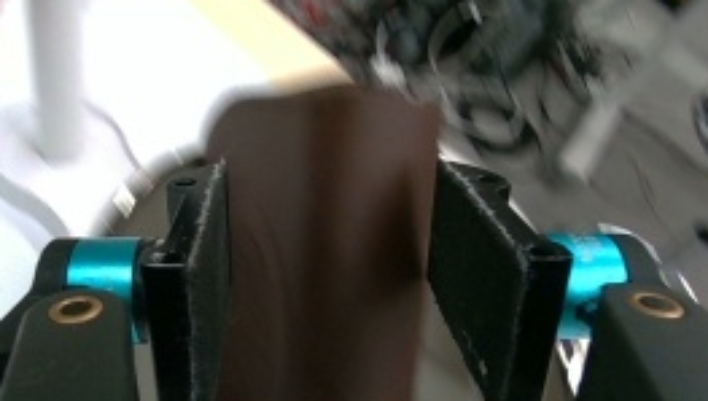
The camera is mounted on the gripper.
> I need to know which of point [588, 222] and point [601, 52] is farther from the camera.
point [601, 52]
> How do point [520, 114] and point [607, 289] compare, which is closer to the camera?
point [607, 289]
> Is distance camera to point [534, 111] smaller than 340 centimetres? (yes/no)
yes
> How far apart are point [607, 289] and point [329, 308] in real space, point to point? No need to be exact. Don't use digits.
four centimetres
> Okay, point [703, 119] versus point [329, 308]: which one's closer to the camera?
point [329, 308]
